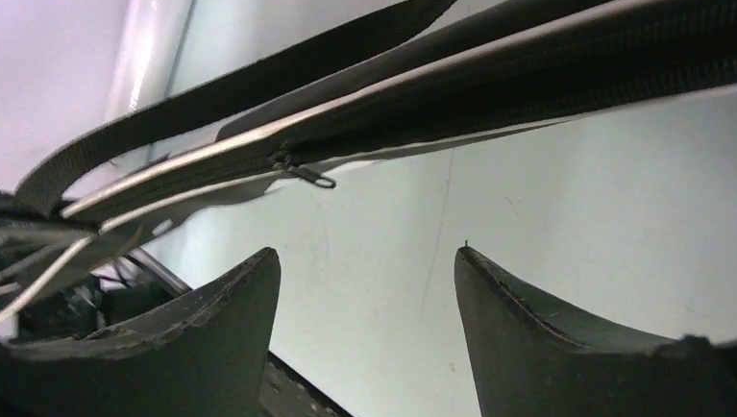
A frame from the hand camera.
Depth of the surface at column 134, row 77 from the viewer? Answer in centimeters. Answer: I'd estimate 54.2 cm.
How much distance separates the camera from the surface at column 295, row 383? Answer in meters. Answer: I'd say 0.344 m.
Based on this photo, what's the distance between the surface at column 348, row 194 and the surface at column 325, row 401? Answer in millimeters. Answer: Close to 160 mm.
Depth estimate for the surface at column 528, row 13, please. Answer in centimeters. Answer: Around 10.1 cm.
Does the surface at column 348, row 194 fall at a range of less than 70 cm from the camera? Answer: yes
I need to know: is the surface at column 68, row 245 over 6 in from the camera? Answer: yes
